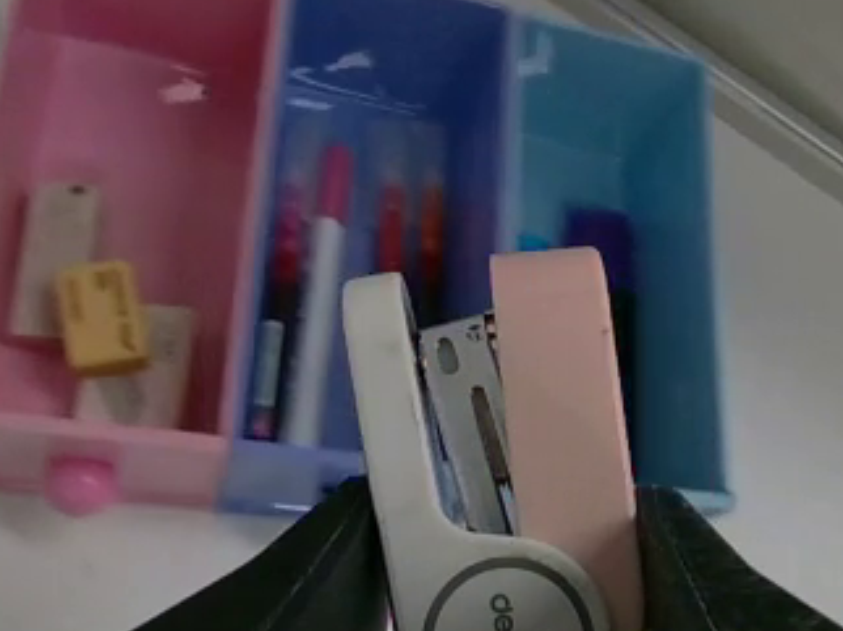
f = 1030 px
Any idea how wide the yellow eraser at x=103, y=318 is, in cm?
2.5 cm.
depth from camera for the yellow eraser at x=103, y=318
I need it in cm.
30.8 cm.
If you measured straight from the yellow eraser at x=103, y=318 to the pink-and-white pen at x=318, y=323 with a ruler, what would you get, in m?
0.068 m.
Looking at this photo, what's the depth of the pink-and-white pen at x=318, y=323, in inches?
13.6 in.
